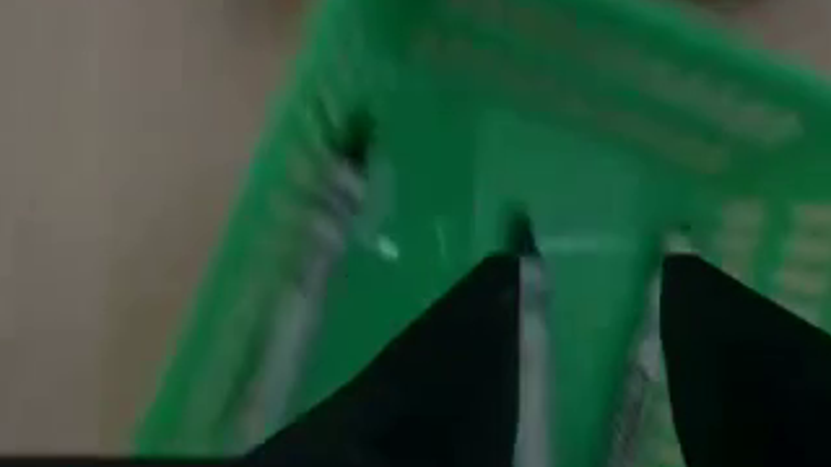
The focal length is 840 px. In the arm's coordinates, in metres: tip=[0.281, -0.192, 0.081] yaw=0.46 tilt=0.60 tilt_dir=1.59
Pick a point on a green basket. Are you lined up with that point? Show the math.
Green basket: at (562, 102)
Spot straight below the gripper: (462, 303)
Gap right in the picture ~ 0.020 m
Gap up in the picture ~ 0.045 m
Picture right, in the arm's axes = (cos(yaw), sin(yaw)) = (cos(0.46), sin(0.46)) = (0.896, 0.444)
Picture up, in the arm's axes = (-sin(yaw), cos(yaw)) = (-0.444, 0.896)
Move = gap right * picture right + gap up * picture up = 0.020 * (0.896, 0.444) + 0.045 * (-0.444, 0.896) = (-0.002, 0.049) m
Goal = tip + move = (0.281, -0.192) + (-0.002, 0.049) = (0.279, -0.143) m
Length of the move = sqrt((-0.002)**2 + 0.049**2) = 0.049 m
Lined up (within 0.02 m)? 0.049 >= 0.02, so no
